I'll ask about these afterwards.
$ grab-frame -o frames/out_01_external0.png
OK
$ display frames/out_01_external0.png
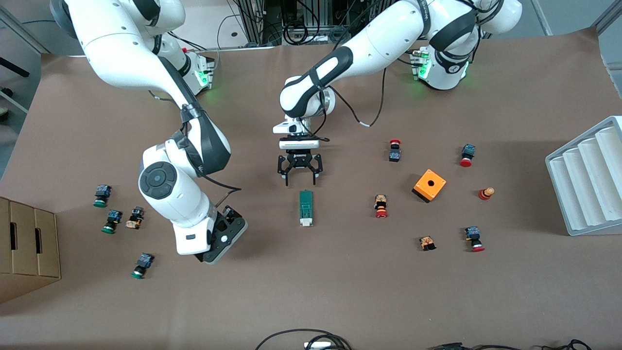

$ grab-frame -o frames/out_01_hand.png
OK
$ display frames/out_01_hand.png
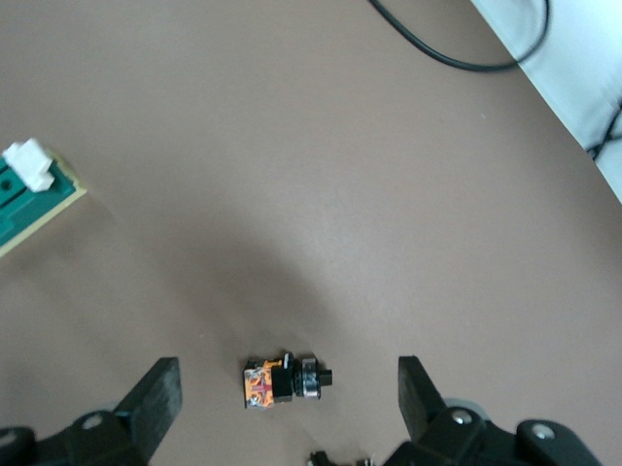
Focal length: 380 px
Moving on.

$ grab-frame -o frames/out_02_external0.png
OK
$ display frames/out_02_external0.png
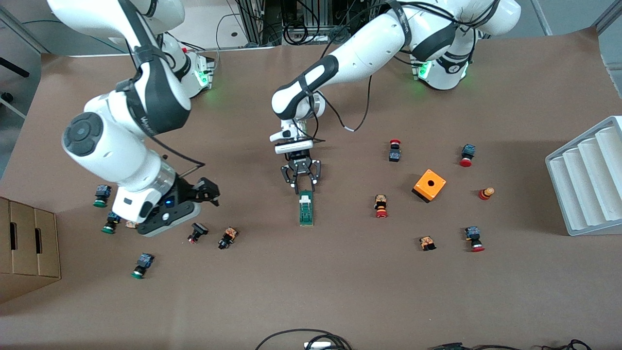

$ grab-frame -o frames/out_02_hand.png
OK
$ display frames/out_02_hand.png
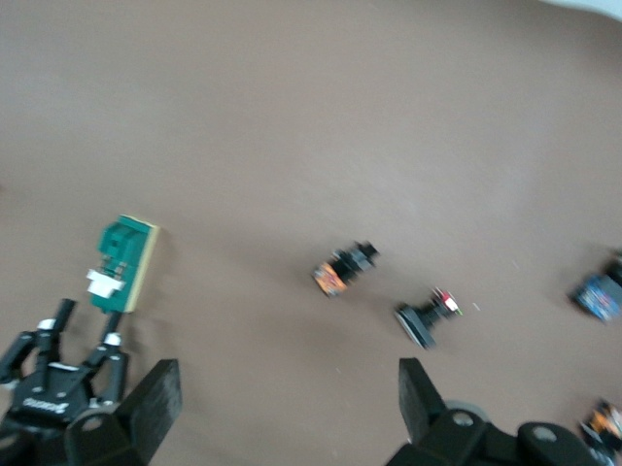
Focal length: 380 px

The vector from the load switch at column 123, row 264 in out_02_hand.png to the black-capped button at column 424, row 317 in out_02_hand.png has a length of 363 millimeters.
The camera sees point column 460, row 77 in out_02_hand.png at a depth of 436 millimeters.
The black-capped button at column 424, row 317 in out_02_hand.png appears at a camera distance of 428 millimeters.
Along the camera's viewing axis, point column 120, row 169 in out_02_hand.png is 491 millimeters out.
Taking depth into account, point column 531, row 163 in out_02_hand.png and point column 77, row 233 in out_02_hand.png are 576 millimeters apart.
